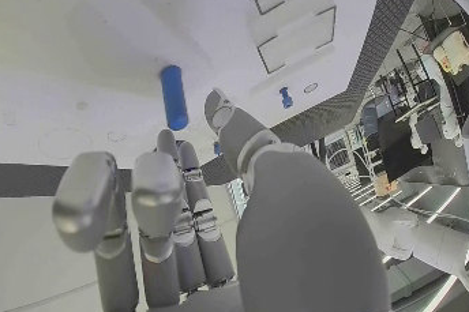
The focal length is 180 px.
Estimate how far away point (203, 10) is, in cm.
10.2
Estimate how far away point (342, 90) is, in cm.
30.7
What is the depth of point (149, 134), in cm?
21.5
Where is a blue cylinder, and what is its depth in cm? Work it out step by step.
Position in the image: (171, 78)
Endpoints: (169, 65), (179, 130)
Apparent size = sqrt((179 - 169)^2 + (130 - 65)^2) = 66 px
Real size ≈ 4.3 cm
Depth = focal length * real size / apparent size = 180 * 4.3 / 66 = 11.7 cm
